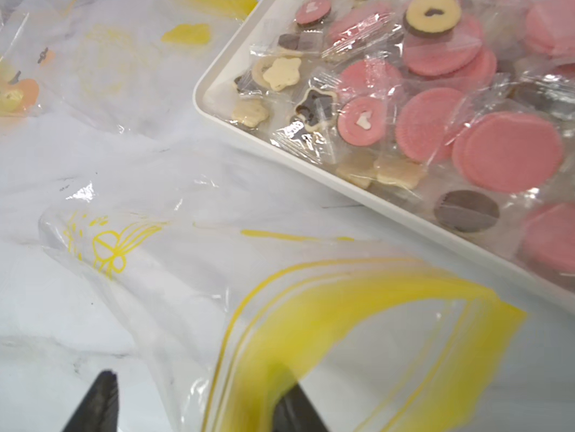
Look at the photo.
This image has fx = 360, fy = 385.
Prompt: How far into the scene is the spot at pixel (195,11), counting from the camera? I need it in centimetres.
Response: ~39.0 centimetres

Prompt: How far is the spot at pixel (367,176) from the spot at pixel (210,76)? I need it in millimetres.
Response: ~167 millimetres

